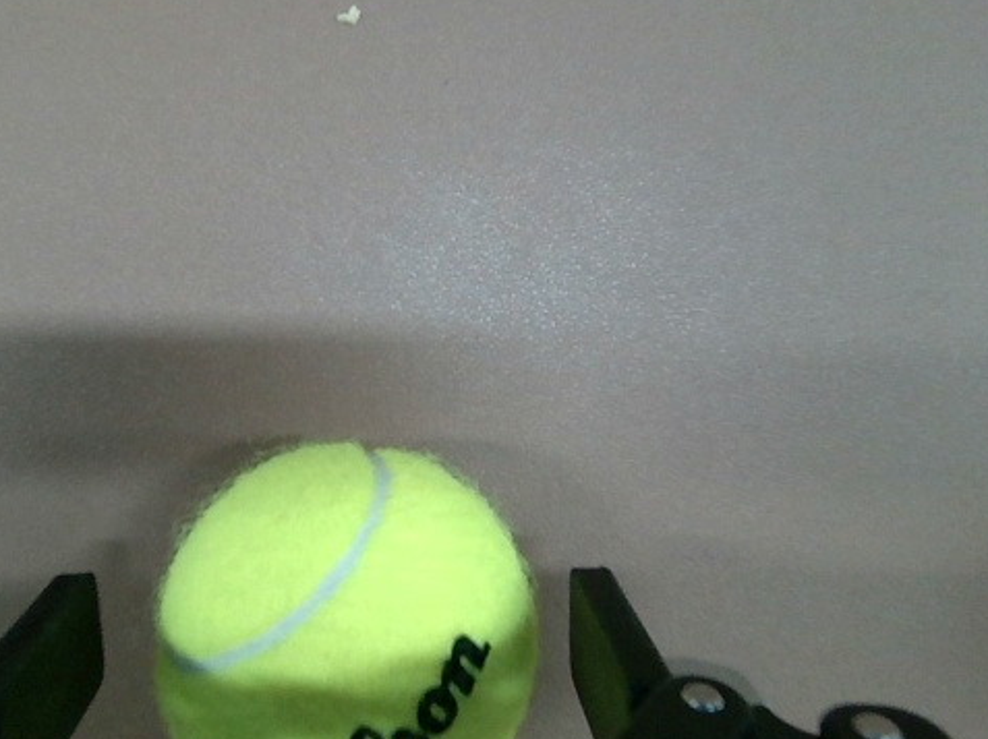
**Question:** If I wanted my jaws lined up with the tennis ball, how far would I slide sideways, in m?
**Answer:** right: 0.004 m

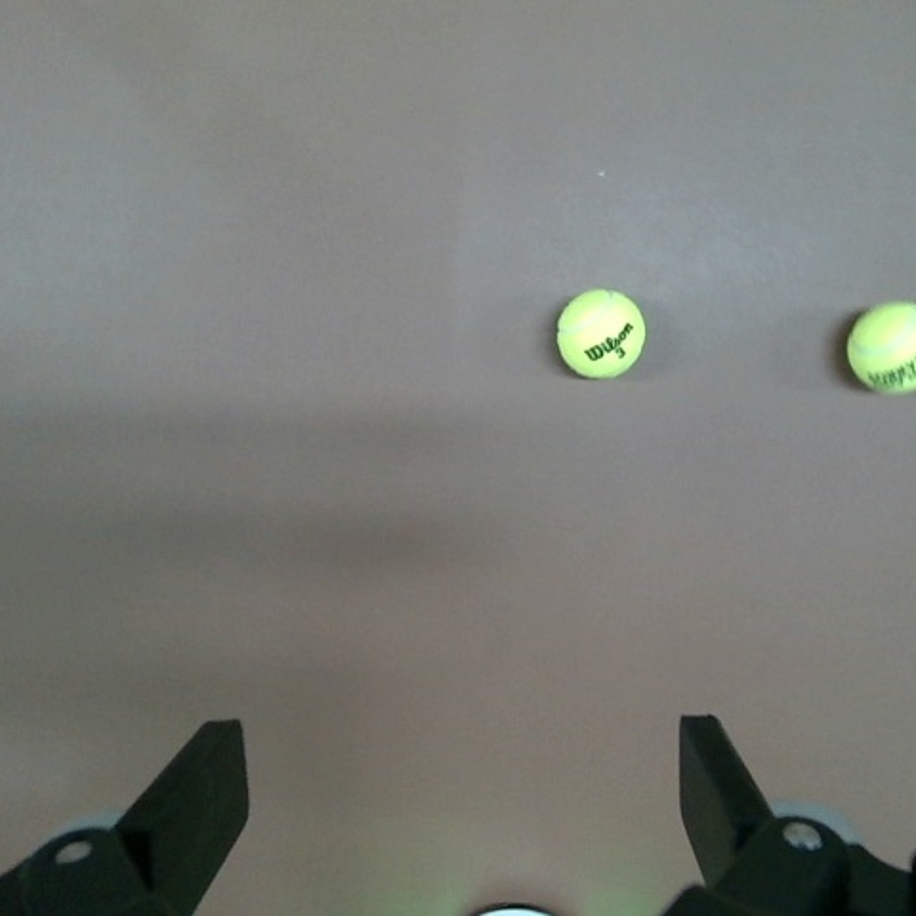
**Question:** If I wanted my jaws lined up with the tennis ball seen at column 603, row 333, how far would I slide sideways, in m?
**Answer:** right: 0.084 m

